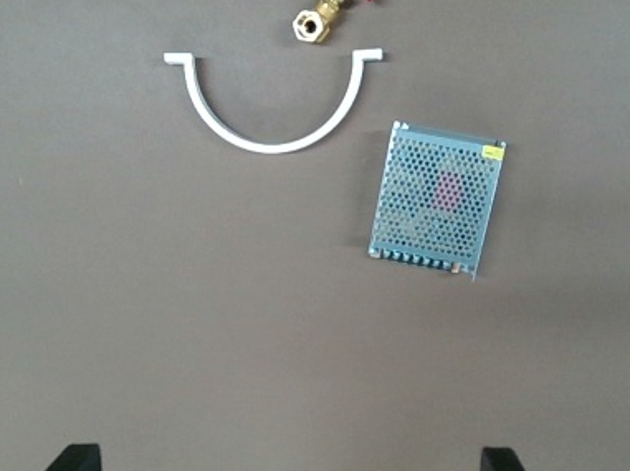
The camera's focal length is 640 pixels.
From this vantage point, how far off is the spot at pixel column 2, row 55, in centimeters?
62
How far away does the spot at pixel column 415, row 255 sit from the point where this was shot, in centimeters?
59
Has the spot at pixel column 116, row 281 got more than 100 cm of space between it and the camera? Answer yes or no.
no
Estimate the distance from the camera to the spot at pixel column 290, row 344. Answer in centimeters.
65
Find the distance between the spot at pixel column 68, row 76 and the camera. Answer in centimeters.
62
